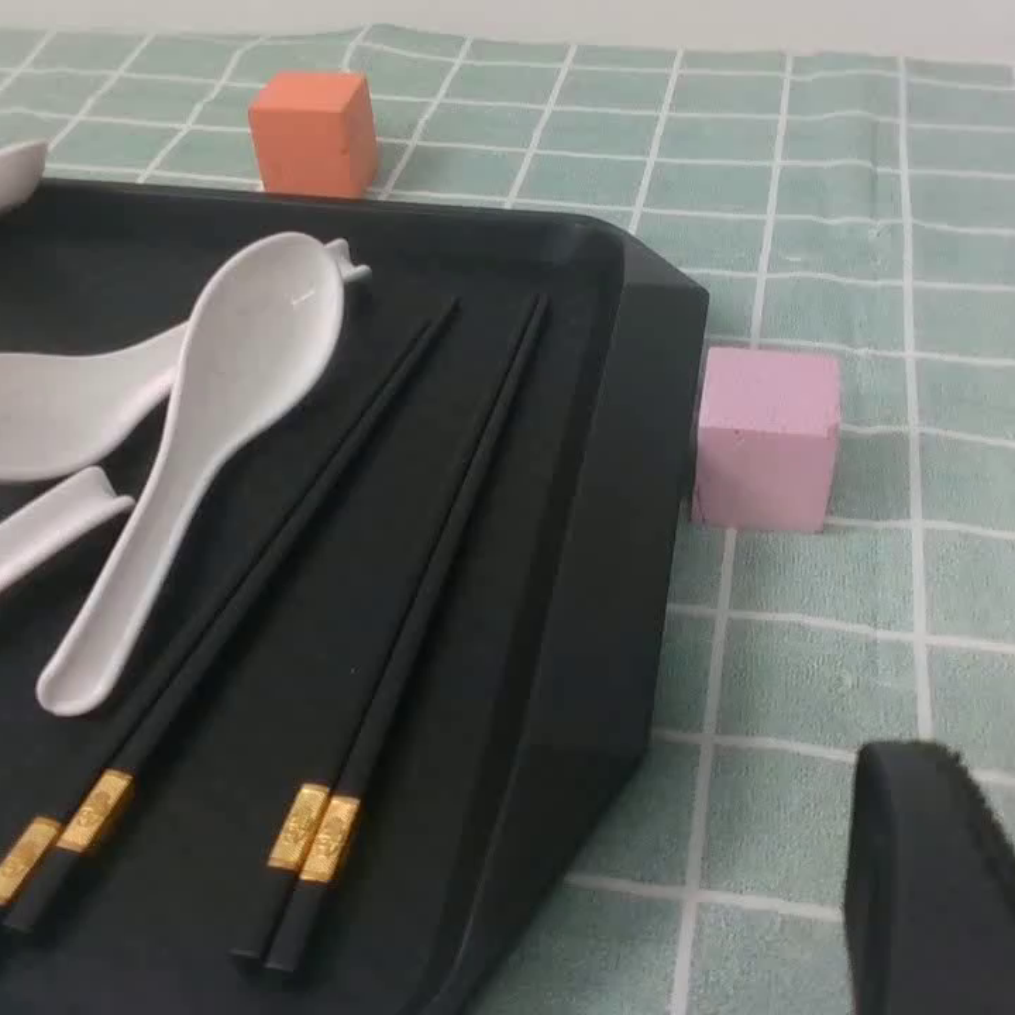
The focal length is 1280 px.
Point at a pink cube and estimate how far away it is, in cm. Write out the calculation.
Pixel: (764, 436)
Edges: (763, 530), (773, 350)
Apparent size = sqrt((773 - 763)^2 + (530 - 350)^2) = 180 px
Actual size ≈ 4.8 cm
Depth = focal length * actual size / apparent size = 1280 * 4.8 / 180 = 34.1 cm
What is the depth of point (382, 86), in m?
0.534
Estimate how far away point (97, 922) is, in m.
0.256
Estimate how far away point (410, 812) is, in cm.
27.2
